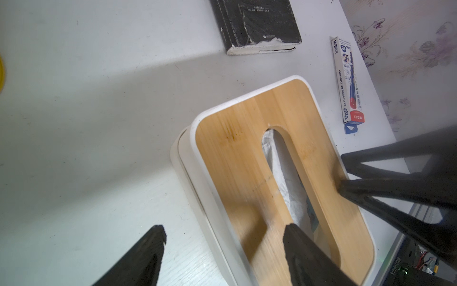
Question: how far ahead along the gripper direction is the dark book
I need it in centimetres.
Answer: about 24 centimetres

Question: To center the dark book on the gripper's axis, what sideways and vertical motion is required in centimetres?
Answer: right 5 centimetres, then up 13 centimetres

